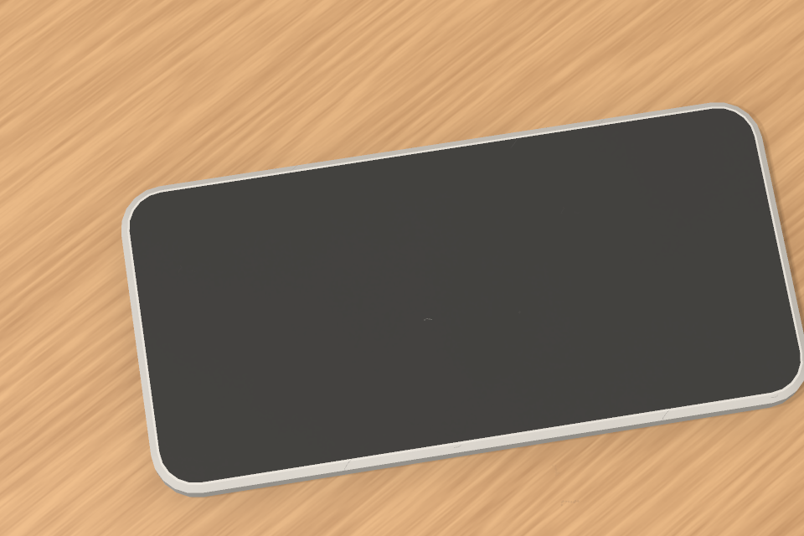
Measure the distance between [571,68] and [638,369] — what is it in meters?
0.074

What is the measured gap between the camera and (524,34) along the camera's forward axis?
0.539 metres

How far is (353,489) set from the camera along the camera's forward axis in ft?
1.674

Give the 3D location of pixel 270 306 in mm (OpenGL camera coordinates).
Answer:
(-29, -8, -513)

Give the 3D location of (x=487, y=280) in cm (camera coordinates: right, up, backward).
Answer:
(1.9, -0.3, -51.4)

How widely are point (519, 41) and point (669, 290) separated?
69mm

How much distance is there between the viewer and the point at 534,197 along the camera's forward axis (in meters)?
0.520

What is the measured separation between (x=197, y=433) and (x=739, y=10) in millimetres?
159

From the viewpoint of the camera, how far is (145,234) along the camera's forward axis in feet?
1.696

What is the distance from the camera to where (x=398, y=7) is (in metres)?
0.540

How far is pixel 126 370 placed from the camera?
20.36 inches

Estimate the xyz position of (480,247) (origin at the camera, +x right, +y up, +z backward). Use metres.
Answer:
(0.017, 0.005, -0.516)

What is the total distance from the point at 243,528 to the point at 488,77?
0.385 feet

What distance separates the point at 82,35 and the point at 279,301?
0.080 meters

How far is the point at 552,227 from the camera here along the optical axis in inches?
20.38

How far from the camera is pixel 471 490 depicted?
1.675ft

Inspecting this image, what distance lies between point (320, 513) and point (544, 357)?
5.9cm

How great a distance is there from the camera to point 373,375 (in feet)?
1.669
